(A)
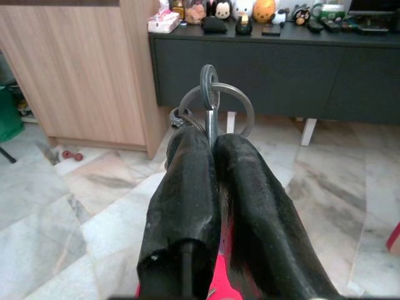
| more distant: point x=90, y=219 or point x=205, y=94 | point x=90, y=219 |
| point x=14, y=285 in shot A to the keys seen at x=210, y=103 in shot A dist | 1012 millimetres |
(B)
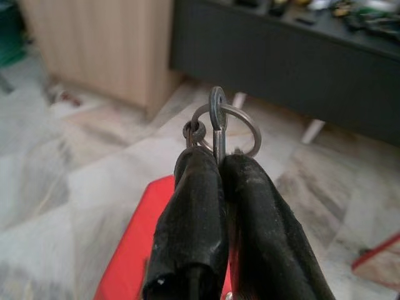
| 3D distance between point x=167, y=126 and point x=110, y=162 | 326 millimetres |
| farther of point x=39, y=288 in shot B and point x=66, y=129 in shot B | point x=66, y=129 in shot B |
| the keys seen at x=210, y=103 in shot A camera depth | 96 millimetres |
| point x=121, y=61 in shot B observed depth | 1007 millimetres |
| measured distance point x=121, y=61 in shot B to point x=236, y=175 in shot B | 1047 millimetres |
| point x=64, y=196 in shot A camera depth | 1056 millimetres |
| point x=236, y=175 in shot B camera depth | 75 millimetres |
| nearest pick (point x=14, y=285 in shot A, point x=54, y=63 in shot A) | point x=14, y=285 in shot A |
